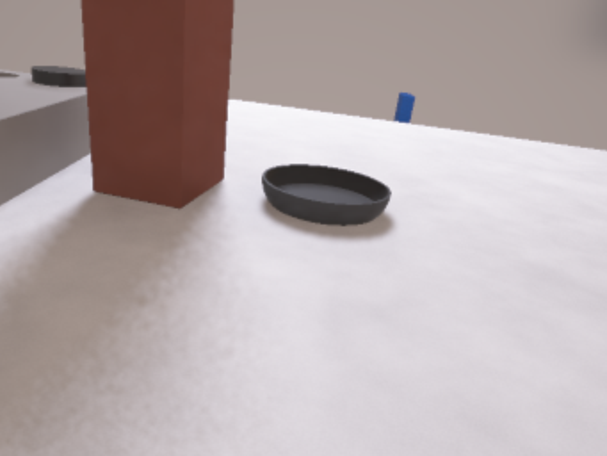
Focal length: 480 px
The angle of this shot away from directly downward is 69°.
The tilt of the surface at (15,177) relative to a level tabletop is 90°.
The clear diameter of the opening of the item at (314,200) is 8 cm.
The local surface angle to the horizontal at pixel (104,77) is 90°.
